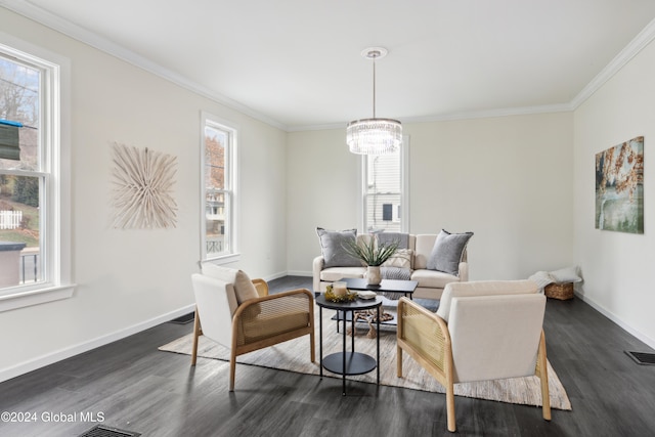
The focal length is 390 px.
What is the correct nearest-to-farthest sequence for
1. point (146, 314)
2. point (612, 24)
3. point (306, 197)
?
point (612, 24) < point (146, 314) < point (306, 197)

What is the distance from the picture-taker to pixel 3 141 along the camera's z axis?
2809 millimetres

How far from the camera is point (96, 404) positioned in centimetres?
242

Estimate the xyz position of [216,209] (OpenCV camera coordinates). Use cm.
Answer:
(-151, -13, 527)

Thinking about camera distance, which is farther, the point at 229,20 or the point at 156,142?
the point at 156,142

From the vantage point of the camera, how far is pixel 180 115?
446 cm

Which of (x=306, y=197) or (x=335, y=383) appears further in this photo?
(x=306, y=197)

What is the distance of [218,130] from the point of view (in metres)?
5.32

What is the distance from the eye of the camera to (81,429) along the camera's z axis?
2156 mm

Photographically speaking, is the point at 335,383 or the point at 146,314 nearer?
the point at 335,383

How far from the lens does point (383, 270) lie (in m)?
4.75

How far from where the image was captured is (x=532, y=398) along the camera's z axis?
8.06ft

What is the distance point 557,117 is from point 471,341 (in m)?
4.87

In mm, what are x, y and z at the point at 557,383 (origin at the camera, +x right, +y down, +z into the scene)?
(1589, 1139, 2686)

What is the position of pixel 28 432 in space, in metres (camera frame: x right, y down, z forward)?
(-1.63, 1.16, 2.12)

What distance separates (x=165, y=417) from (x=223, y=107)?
4.02m

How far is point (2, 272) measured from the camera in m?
2.83

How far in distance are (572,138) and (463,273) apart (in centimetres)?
287

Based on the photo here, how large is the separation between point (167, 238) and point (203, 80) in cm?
188

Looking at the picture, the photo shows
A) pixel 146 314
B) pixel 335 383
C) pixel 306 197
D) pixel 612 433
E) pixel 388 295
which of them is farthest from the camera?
pixel 306 197

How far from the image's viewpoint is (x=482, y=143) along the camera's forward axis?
602 centimetres

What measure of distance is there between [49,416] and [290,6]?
314cm

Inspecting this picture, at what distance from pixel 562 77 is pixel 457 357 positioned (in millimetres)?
3882
